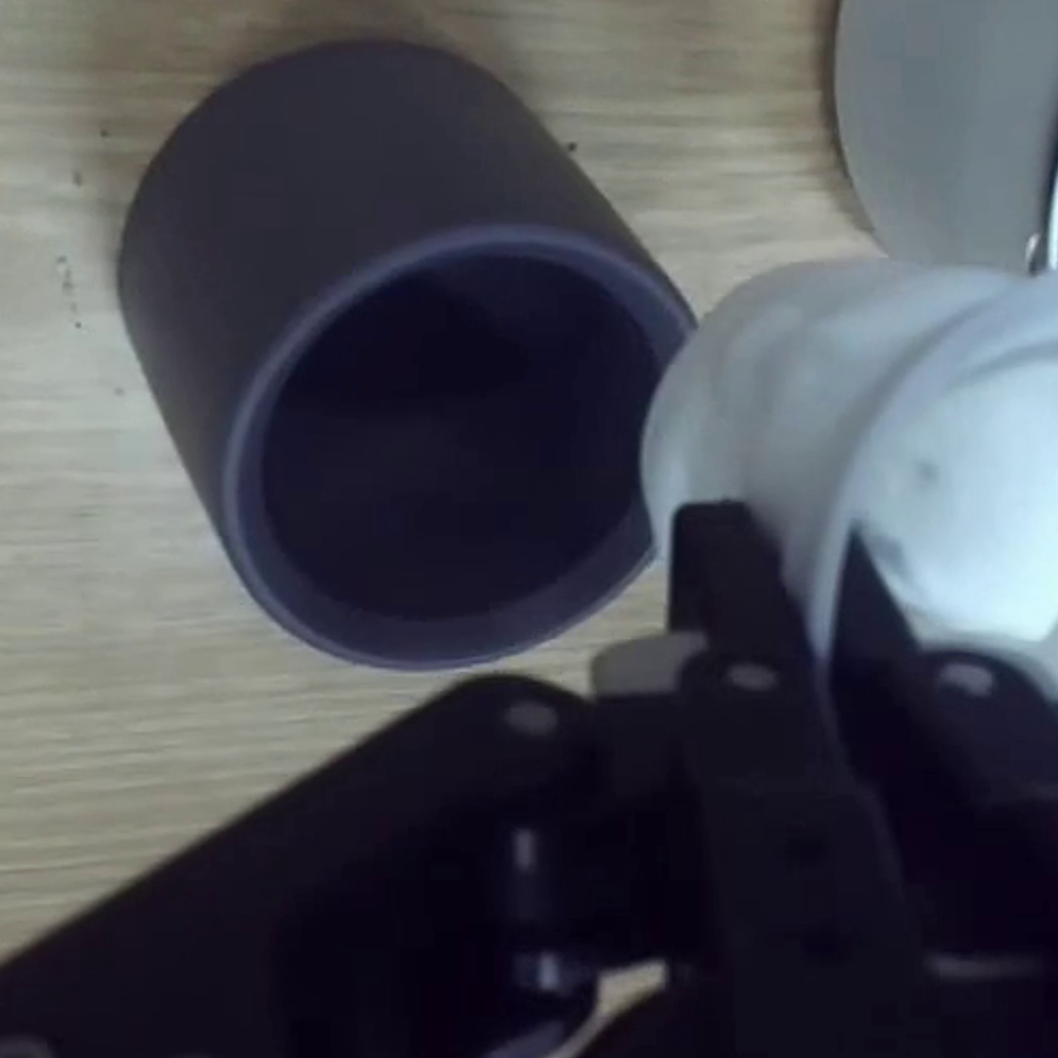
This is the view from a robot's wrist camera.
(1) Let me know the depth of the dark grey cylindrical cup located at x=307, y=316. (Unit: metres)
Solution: The dark grey cylindrical cup located at x=307, y=316 sits about 0.228 metres away.
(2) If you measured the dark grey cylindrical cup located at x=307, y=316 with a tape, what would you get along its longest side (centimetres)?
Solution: around 11.6 centimetres
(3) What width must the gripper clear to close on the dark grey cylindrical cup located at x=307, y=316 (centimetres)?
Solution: It measures about 7.8 centimetres.
